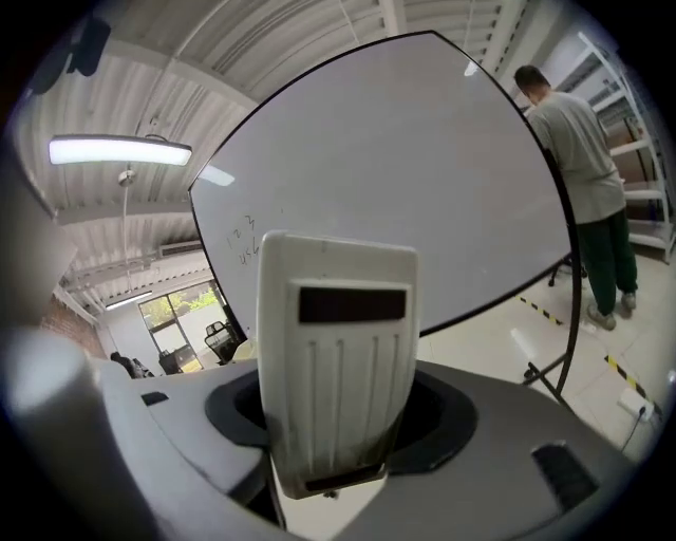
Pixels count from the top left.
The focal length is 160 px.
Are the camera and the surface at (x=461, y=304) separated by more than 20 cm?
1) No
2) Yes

2)

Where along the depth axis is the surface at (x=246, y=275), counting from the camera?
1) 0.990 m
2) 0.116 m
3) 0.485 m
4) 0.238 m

3)

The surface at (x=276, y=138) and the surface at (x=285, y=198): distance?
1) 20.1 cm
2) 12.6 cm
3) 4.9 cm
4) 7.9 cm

1)

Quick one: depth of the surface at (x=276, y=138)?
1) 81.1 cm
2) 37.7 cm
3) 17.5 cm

2)

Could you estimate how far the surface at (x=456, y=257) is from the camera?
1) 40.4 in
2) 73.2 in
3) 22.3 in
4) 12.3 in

4)

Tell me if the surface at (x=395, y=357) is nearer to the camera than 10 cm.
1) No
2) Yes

2)

